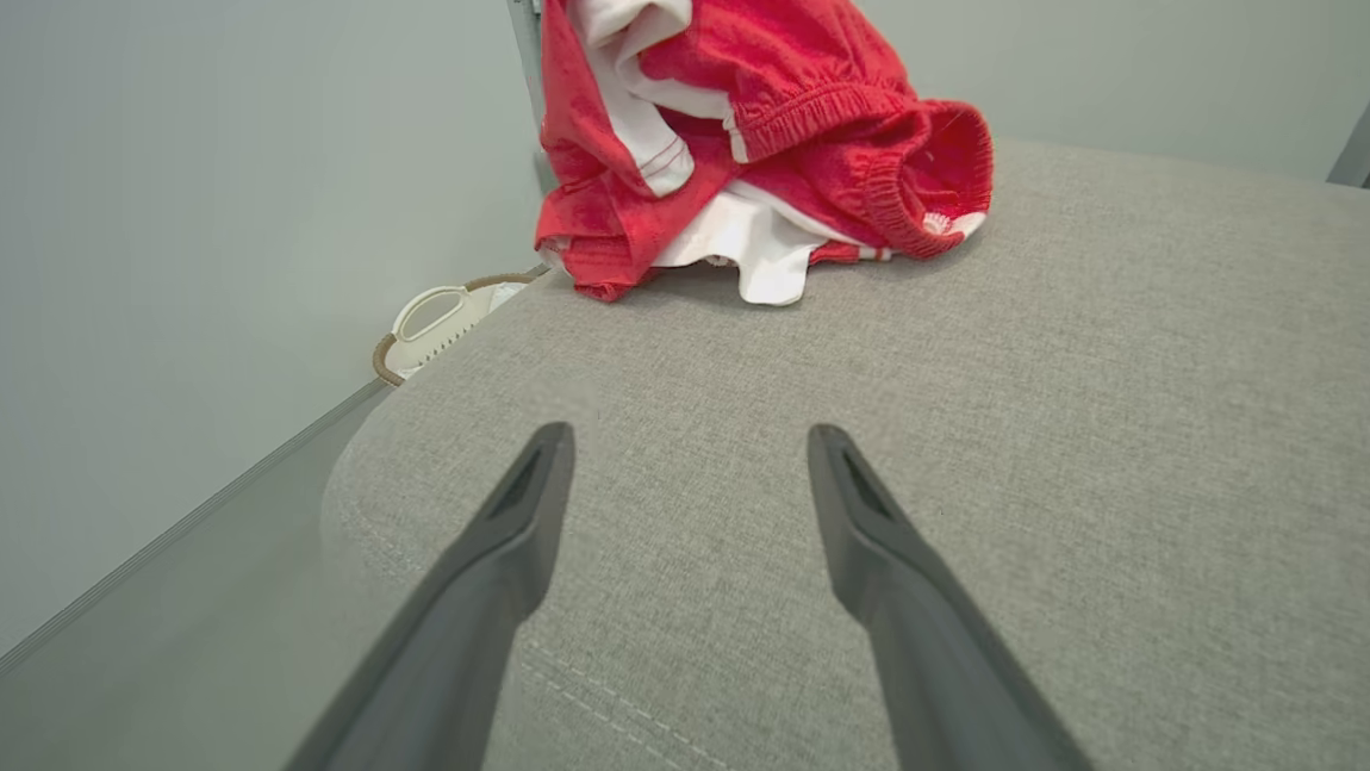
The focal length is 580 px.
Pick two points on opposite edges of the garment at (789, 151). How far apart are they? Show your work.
Real size ~ 22.2 cm
Edge pixels: (546, 151), (990, 151)
Apparent size = 990 - 546 = 444 px
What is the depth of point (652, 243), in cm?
27.3
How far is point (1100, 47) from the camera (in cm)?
57.0
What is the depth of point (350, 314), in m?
0.68
